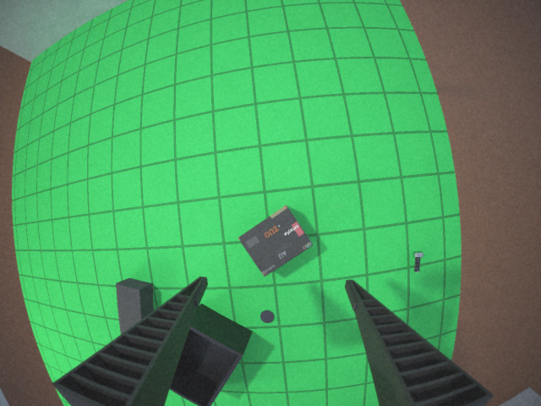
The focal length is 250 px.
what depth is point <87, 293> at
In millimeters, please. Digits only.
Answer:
341
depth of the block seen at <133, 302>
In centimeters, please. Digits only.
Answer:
29.2
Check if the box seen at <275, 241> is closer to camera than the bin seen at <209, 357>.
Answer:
yes
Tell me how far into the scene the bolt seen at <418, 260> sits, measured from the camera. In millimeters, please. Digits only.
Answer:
279
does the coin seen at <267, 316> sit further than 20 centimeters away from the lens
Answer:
yes
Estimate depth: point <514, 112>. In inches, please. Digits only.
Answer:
35.9
